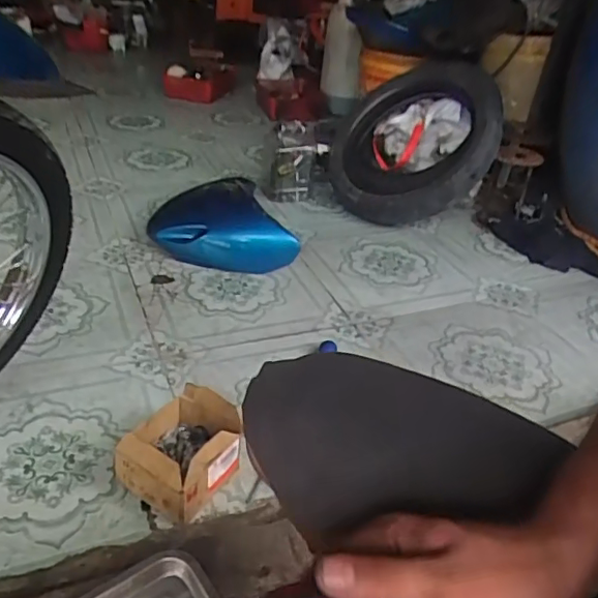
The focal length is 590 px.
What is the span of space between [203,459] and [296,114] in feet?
6.793

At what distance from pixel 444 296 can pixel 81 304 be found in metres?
0.782

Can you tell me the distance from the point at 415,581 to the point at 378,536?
0.140 ft

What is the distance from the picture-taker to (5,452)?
0.857 metres

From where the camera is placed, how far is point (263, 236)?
135.5 cm

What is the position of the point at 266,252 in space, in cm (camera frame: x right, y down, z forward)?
(-7.5, -10.6, 135.4)

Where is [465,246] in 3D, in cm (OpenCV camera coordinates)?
(43.4, -13.7, 153.6)

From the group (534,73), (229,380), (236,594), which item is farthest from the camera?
(534,73)

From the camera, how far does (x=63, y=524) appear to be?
76.8 cm

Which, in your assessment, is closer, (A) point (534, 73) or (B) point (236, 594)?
(B) point (236, 594)

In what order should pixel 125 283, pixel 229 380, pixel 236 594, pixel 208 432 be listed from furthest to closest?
pixel 125 283 > pixel 229 380 > pixel 208 432 > pixel 236 594

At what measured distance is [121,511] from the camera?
796 millimetres

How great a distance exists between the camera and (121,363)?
1.044m

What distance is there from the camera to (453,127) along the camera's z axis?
1691mm

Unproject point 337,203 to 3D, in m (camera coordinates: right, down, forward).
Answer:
(0.113, -0.278, 1.708)

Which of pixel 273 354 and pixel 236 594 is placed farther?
pixel 273 354

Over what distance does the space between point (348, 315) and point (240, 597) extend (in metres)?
0.667

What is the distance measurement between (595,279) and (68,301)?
1211mm

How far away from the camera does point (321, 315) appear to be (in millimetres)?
1222

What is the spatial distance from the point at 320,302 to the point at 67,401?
1.781 ft

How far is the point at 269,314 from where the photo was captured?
1.227 meters

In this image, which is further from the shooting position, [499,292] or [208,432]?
[499,292]

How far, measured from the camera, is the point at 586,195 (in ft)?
5.020
